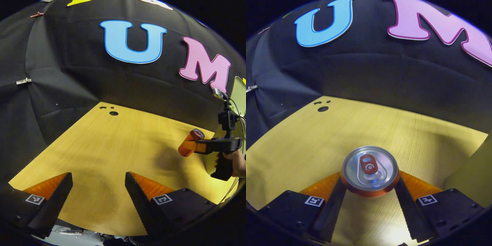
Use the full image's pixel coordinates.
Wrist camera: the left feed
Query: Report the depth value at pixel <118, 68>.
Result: approximately 541 millimeters
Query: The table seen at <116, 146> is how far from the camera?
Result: approximately 428 millimeters
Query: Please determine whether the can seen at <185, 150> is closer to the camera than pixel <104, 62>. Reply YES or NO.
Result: YES
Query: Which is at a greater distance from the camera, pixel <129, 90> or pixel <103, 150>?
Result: pixel <129, 90>
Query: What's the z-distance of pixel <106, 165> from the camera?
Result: approximately 334 millimeters
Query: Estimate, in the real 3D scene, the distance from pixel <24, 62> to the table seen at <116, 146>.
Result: approximately 726 millimeters
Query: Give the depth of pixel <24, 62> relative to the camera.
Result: approximately 337 millimeters
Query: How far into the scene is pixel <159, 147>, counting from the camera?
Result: approximately 471 millimeters
